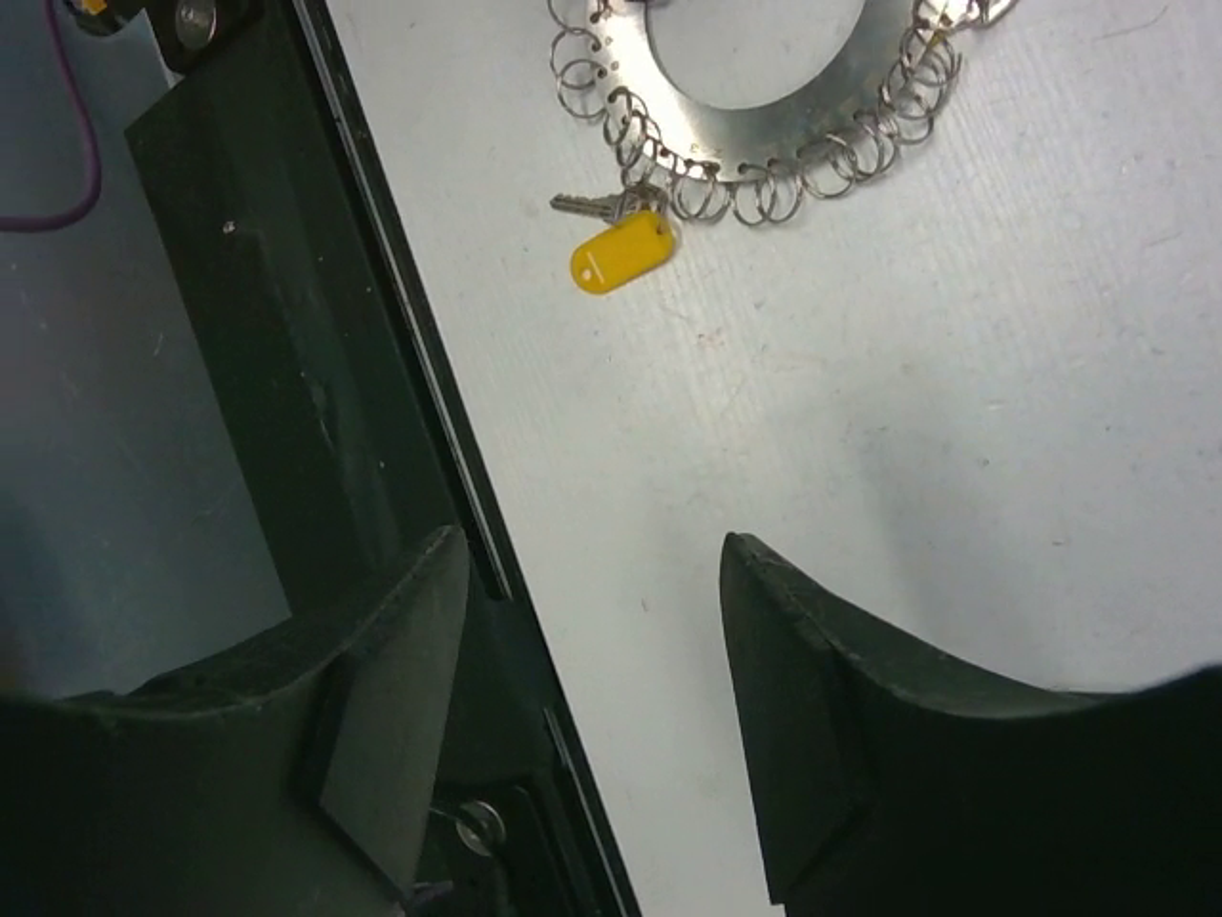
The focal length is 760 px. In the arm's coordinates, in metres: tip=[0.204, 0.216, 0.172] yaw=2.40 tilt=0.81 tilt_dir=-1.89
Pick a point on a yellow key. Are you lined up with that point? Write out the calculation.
Yellow key: at (638, 243)
Spot straight below the gripper: (765, 448)
Error right in the picture ≈ -0.053 m
Error up in the picture ≈ 0.082 m
Picture right, in the arm's axes = (cos(yaw), sin(yaw)) = (cos(2.40), sin(2.40)) = (-0.737, 0.675)
Picture up, in the arm's axes = (-sin(yaw), cos(yaw)) = (-0.675, -0.737)
Move = error right × picture right + error up × picture up = -0.053 × (-0.737, 0.675) + 0.082 × (-0.675, -0.737) = (-0.016, -0.096) m
Target = tip + move = (0.204, 0.216) + (-0.016, -0.096) = (0.188, 0.120) m
Length of the move = √((-0.016)² + (-0.096)²) = 0.097 m
Lined up (within 0.02 m)? 0.097 ≥ 0.02, so no
